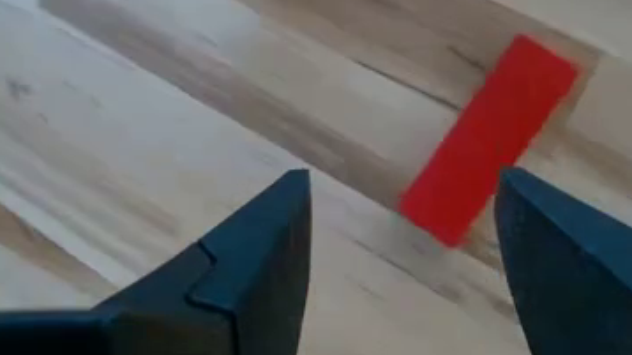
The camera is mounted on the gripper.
The breadth of the red block at (518, 98) is about 2.4 cm.
The true length of the red block at (518, 98), not its pixel size, is 7.5 cm.
